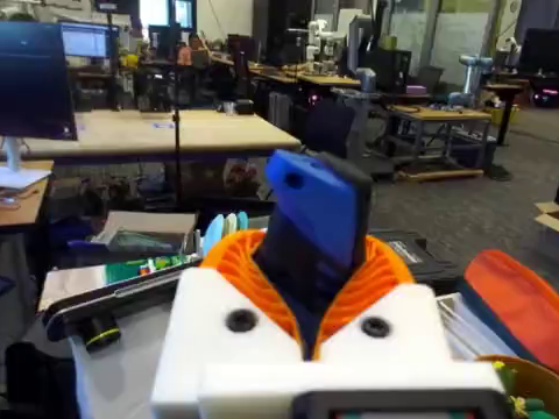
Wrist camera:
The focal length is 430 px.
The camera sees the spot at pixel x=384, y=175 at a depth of 13.3 ft.
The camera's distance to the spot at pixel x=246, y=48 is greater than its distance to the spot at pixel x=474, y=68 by 3.6 ft.
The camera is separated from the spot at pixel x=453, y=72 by 17.0 ft.
